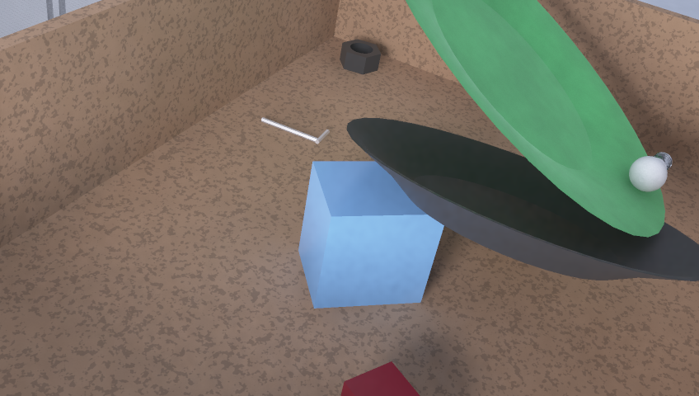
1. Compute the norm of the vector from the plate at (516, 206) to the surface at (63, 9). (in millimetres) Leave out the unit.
2161
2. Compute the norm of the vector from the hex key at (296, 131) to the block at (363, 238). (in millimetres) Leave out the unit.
188
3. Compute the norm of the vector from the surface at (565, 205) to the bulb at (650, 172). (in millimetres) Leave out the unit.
51
